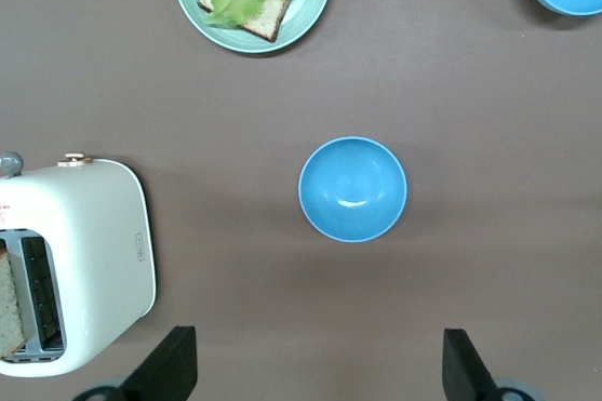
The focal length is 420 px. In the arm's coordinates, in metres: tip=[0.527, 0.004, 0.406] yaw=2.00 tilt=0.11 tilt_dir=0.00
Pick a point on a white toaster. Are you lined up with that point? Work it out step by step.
White toaster: pixel (75, 229)
Going straight down, the gripper lands at: (353, 170)
Gap right in the image ≈ -0.284 m
Gap up in the image ≈ -0.033 m
Image right, in the arm's axes = (cos(yaw), sin(yaw)) = (cos(2.00), sin(2.00)) = (-0.416, 0.909)
Image up, in the arm's axes = (-sin(yaw), cos(yaw)) = (-0.909, -0.416)
Move = gap right × image right + gap up × image up = -0.284 × (-0.416, 0.909) + (-0.033) × (-0.909, -0.416) = (0.148, -0.244) m
Goal = tip + move = (0.527, 0.004) + (0.148, -0.244) = (0.675, -0.240) m
Distance to move = √(0.148² + (-0.244)²) = 0.285 m
Lined up (within 0.02 m)? 0.285 ≥ 0.02, so no
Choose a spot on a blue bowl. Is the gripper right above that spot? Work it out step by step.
Blue bowl: pixel (352, 183)
Going straight down, the gripper lands at: (353, 170)
Gap right in the image ≈ -0.001 m
Gap up in the image ≈ -0.017 m
Image right, in the arm's axes = (cos(yaw), sin(yaw)) = (cos(2.00), sin(2.00)) = (-0.416, 0.909)
Image up, in the arm's axes = (-sin(yaw), cos(yaw)) = (-0.909, -0.416)
Move = gap right × image right + gap up × image up = -0.001 × (-0.416, 0.909) + (-0.017) × (-0.909, -0.416) = (0.016, 0.006) m
Goal = tip + move = (0.527, 0.004) + (0.016, 0.006) = (0.543, 0.010) m
Distance to move = √(0.016² + 0.006²) = 0.017 m
Lined up (within 0.02 m)? 0.017 < 0.02, so yes
